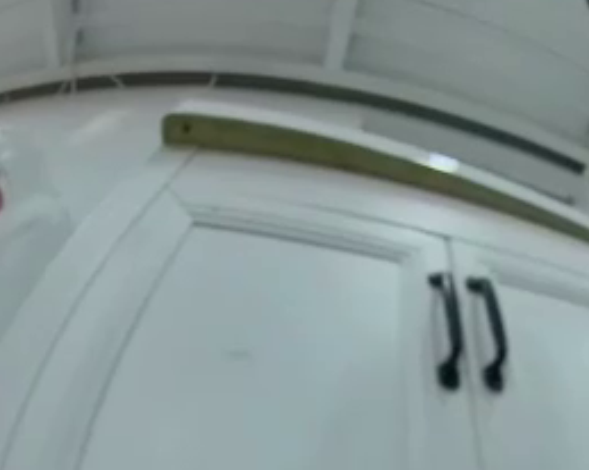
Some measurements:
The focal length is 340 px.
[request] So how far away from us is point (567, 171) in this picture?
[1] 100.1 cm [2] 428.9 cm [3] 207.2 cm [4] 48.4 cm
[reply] [3]
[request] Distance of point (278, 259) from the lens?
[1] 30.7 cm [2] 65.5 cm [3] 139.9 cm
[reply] [1]
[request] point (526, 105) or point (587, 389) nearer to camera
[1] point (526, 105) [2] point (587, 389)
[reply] [2]
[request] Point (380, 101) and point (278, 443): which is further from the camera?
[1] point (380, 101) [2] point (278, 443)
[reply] [1]
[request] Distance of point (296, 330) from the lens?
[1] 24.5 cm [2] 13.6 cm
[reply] [1]
